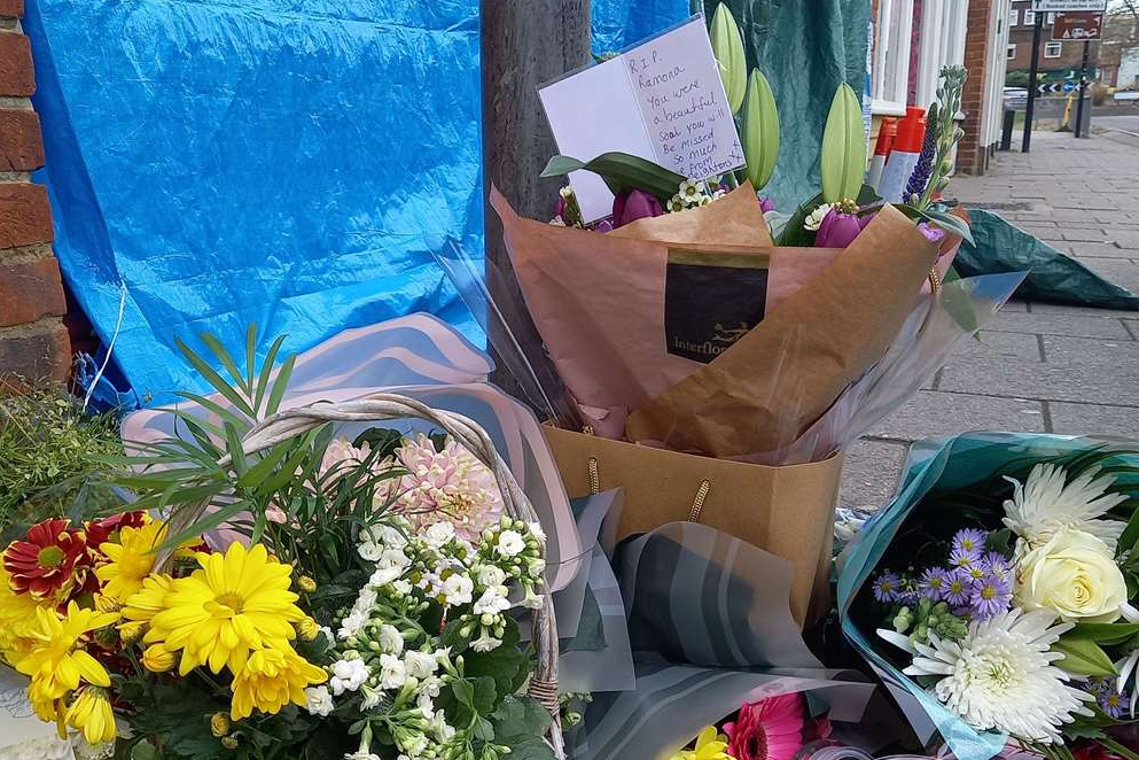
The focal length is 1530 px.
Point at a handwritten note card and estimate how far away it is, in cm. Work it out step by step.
Position in the image: (647, 110)
Edges: (553, 136), (722, 91)
Span in the image = sqrt((722 - 553)^2 + (136 - 91)^2) = 175 px
Actual span: about 12.1 cm
Distance from the camera = focal length * actual span / span in the image = 1530 * 12.1 / 175 = 105.8 cm
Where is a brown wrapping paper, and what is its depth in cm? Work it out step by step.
Position in the image: (797, 349)
Edges: (666, 447), (931, 241)
Span in the image = sqrt((931 - 666)^2 + (447 - 241)^2) = 336 px
Actual span: about 20.7 cm
Distance from the camera = focal length * actual span / span in the image = 1530 * 20.7 / 336 = 94.3 cm
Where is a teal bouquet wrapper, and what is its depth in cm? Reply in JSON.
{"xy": [973, 472], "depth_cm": 107.2}
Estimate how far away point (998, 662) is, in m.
0.97
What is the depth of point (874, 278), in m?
0.90
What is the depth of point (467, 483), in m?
0.93
